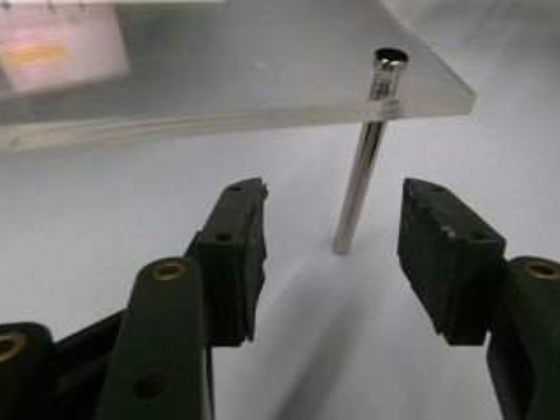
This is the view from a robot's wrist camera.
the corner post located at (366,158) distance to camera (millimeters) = 93
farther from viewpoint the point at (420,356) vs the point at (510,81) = point at (510,81)
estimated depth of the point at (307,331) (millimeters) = 118
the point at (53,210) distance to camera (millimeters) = 138
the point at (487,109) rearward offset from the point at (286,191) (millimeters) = 34
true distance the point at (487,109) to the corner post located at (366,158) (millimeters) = 127
